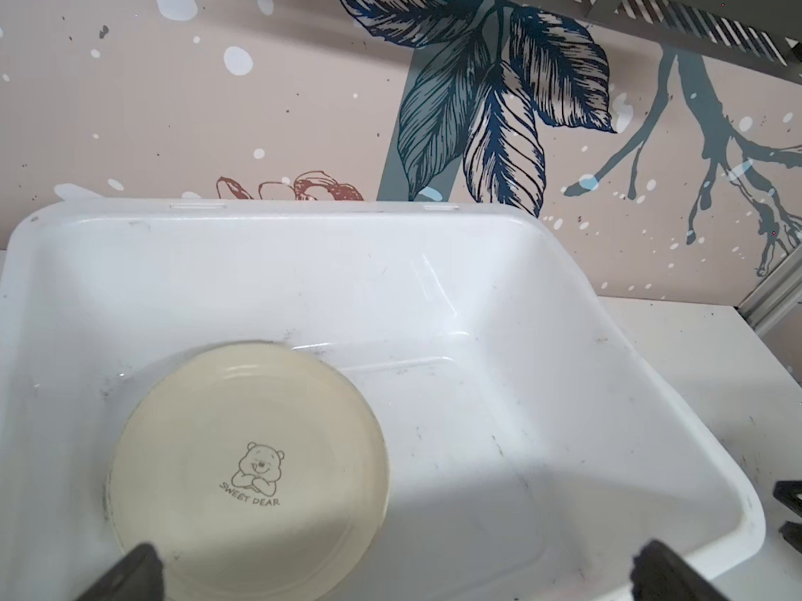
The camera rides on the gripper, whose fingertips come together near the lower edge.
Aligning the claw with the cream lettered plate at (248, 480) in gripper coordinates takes 11.0 cm left and 20.1 cm down.
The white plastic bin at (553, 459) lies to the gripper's right.
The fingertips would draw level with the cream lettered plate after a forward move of 21.0 cm.
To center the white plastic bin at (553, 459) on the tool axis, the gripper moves 15.0 cm right and 24.3 cm down.
